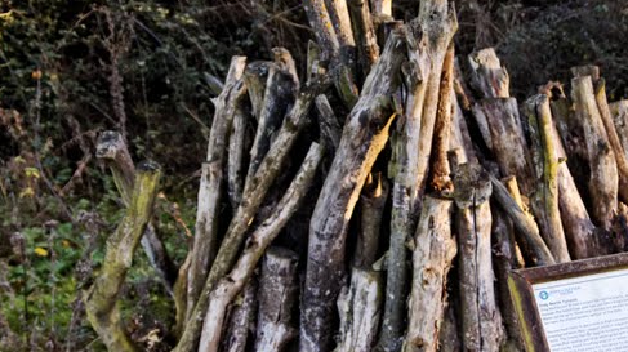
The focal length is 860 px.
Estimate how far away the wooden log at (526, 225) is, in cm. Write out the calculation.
Edges: (491, 175), (550, 264)
Physical span ≈ 46.1 cm
Span in the image = √((550 − 491)² + (264 − 175)²) = 107 px
Depth = focal length × physical span / span in the image = 860 × 46.1 / 107 = 370.5 cm
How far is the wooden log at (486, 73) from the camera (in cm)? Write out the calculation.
Edges: (488, 47), (488, 98)
Physical span ≈ 23.7 cm
Span in the image = 98 − 47 = 51 px
Depth = focal length × physical span / span in the image = 860 × 23.7 / 51 = 399.6 cm
